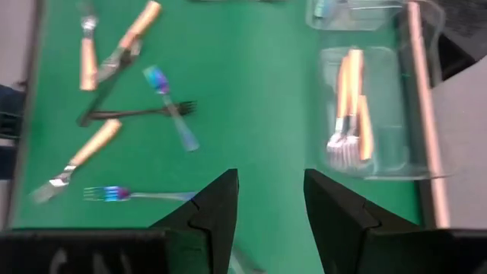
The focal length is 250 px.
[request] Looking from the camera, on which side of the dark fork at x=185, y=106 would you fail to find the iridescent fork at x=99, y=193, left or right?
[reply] Right.
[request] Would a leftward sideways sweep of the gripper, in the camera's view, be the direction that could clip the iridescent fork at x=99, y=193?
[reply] Yes.
